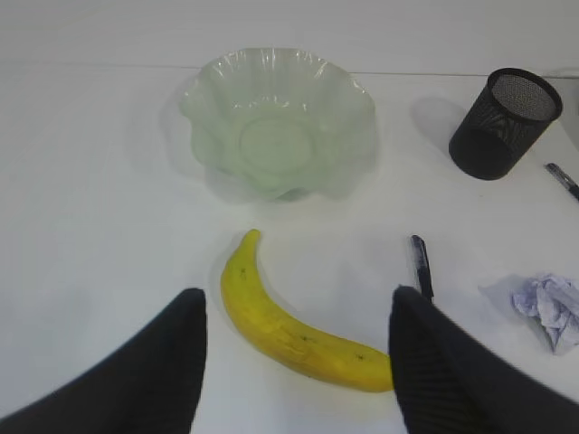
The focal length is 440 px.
Query: Relative move from jaws to the banana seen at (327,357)?
[a] 2.7 centimetres left; 17.7 centimetres down; 19.4 centimetres forward [b] 2.7 centimetres left; 17.7 centimetres up; 19.4 centimetres forward [c] 2.7 centimetres right; 17.7 centimetres down; 19.4 centimetres forward [d] 2.7 centimetres right; 17.7 centimetres up; 19.4 centimetres forward
Result: c
